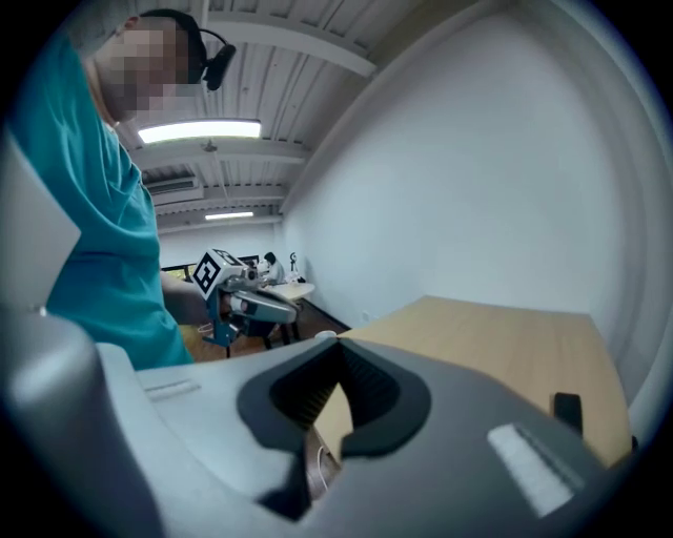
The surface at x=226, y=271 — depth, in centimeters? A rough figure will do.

22 centimeters.

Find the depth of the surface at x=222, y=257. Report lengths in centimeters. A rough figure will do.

23 centimeters.

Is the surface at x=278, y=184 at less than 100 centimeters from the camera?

No.

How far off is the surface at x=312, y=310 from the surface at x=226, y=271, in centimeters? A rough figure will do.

296 centimeters.

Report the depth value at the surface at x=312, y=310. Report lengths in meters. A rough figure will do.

3.03 meters.

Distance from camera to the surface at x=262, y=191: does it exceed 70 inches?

Yes.

